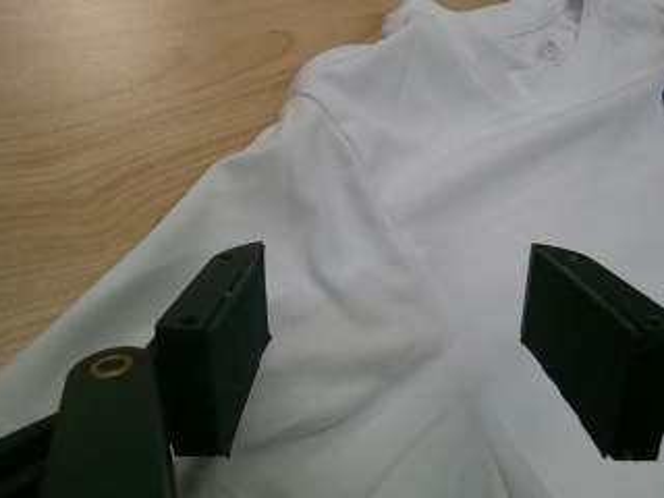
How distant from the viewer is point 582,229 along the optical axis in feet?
0.531

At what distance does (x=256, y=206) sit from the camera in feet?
0.419

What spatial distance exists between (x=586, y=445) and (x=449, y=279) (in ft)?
0.195

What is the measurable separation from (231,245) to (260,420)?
42 millimetres

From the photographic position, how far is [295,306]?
0.122 meters

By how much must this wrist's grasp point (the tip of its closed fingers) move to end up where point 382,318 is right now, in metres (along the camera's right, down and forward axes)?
(-0.002, 0.012, 0.013)

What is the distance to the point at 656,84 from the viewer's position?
0.725 feet

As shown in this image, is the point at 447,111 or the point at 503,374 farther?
the point at 447,111

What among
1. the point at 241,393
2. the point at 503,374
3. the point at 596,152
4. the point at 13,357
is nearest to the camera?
the point at 241,393

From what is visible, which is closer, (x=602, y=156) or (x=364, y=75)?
(x=364, y=75)

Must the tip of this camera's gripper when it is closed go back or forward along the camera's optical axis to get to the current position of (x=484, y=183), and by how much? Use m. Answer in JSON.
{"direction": "forward", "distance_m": 0.048}

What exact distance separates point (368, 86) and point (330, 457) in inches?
4.84

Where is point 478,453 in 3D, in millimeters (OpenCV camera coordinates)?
(38, 53, 114)

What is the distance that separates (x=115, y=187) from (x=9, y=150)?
2.9 cm

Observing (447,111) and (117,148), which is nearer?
(117,148)

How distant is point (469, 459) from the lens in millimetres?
112

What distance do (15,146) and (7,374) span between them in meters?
0.064

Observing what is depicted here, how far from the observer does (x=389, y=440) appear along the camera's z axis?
11.0cm

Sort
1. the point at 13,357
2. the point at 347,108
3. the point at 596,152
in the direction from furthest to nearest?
the point at 596,152 → the point at 347,108 → the point at 13,357

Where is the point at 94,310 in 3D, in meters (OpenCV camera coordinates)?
(-0.050, 0.013, 0.098)

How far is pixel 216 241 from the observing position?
11.2cm

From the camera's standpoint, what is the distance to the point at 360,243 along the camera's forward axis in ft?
0.447

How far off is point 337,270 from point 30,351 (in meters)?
0.075

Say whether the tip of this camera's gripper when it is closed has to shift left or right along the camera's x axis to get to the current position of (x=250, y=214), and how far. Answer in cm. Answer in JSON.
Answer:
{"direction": "left", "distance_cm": 3.8}

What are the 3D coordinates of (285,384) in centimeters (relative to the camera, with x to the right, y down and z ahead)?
(-1.1, 3.4, 11.2)

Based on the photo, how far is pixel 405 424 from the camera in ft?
0.371

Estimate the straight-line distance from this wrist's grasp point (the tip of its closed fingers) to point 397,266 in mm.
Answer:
23
